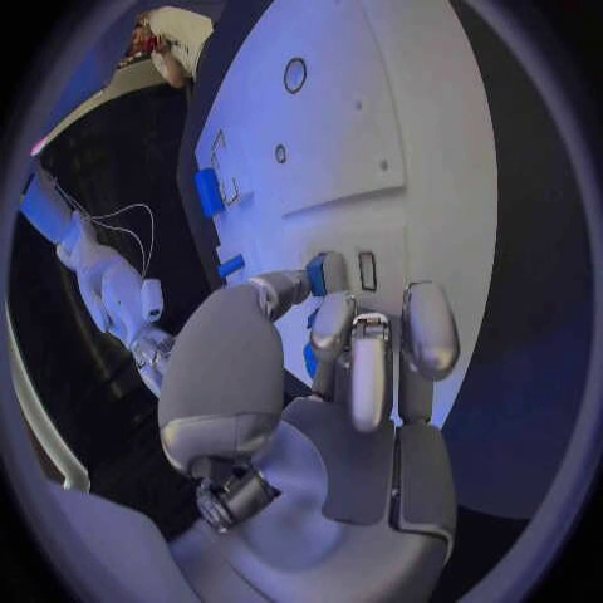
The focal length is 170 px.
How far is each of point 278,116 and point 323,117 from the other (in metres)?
0.045

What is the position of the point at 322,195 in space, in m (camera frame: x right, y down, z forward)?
(0.013, -0.060, 0.112)

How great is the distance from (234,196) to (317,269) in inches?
4.88

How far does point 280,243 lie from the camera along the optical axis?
172 mm

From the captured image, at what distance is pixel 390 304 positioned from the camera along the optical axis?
10.9cm

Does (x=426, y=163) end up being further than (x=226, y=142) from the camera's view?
No

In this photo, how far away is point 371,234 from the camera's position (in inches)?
3.96

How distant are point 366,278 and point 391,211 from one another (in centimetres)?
4.1

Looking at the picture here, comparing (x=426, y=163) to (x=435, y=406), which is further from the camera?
(x=435, y=406)

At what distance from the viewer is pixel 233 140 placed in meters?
0.141

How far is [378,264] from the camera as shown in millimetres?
104

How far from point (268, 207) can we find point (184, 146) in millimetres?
374

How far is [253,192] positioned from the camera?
169mm

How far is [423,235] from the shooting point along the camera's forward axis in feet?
0.266

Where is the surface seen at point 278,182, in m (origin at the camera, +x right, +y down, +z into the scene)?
(-0.023, -0.084, 0.136)

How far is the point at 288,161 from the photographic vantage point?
118 mm

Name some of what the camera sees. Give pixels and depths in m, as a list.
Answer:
- board [378,127]: 0.068 m
